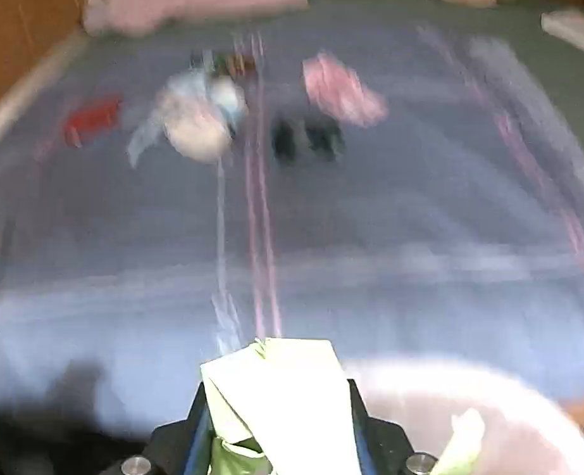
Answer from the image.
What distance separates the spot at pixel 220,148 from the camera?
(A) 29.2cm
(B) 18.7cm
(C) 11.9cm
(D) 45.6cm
D

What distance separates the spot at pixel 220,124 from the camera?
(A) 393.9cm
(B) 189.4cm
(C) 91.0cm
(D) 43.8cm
D

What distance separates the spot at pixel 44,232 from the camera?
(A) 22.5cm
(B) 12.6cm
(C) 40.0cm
C

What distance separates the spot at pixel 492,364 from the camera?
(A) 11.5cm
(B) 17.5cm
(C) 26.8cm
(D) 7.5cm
C

